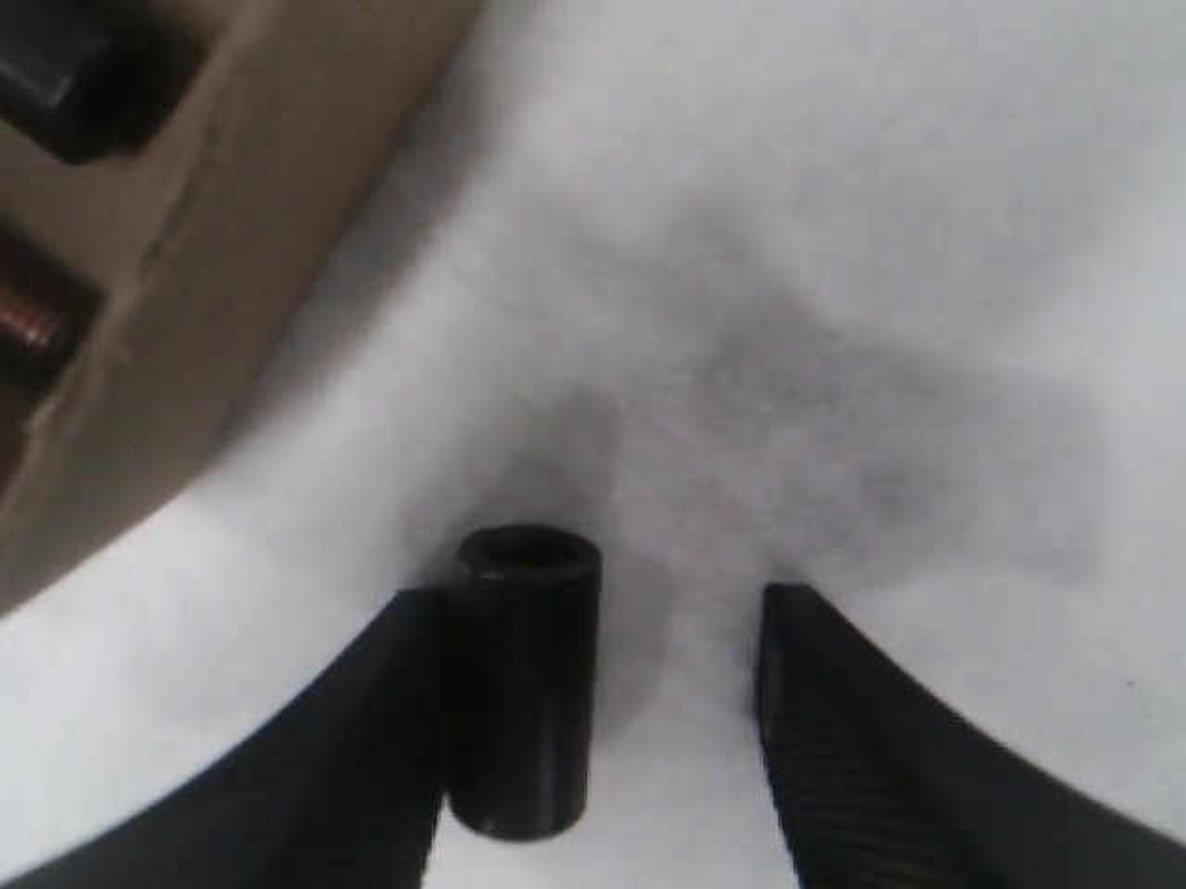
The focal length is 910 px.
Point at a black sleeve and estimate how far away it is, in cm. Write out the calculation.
Position in the image: (523, 688)
Edges: (506, 839), (526, 527)
Size in pixels = sqrt((526 - 506)^2 + (839 - 527)^2) = 313 px
Actual size: about 3.9 cm
Depth = focal length * actual size / size in pixels = 910 * 3.9 / 313 = 11.3 cm
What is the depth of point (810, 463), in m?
0.13
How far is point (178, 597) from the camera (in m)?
0.13
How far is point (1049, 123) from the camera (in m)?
0.12
